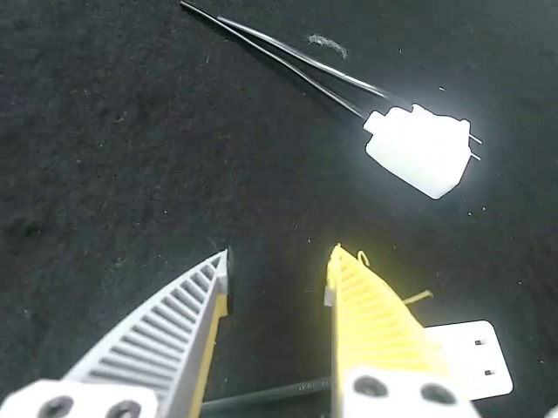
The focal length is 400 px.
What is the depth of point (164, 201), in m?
0.181
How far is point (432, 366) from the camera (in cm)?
8.1
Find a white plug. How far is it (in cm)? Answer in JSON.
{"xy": [421, 145], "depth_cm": 20.0}
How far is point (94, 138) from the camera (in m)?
0.187
